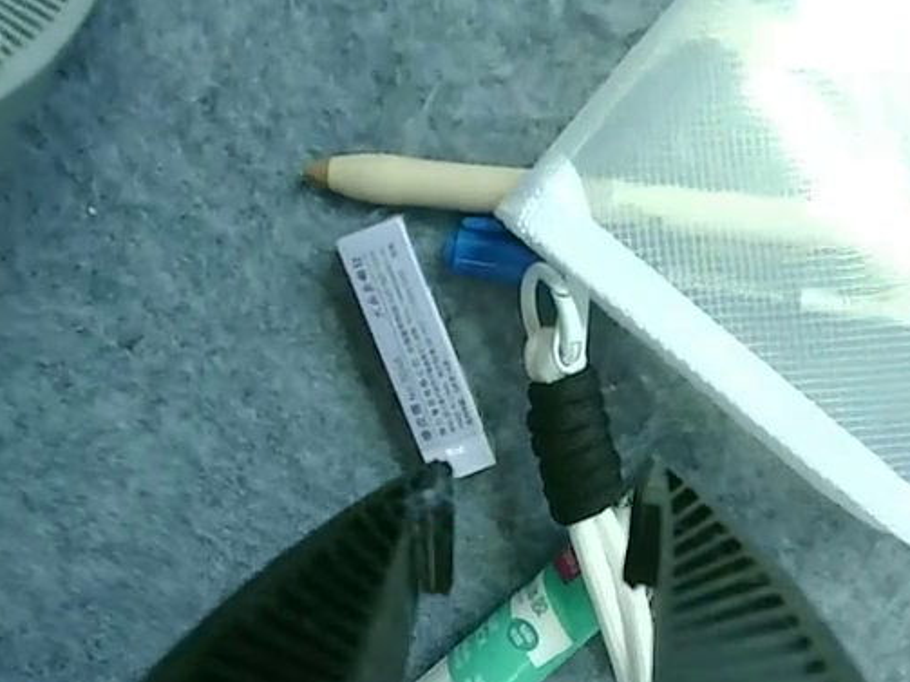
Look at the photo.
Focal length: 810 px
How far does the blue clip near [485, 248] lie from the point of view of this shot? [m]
~0.181 meters.
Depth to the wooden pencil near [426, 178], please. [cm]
~17.9 centimeters.
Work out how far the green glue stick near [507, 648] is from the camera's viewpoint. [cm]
~19.1 centimeters.
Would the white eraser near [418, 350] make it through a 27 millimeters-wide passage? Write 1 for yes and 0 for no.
1
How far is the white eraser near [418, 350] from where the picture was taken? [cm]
~17.9 centimeters.
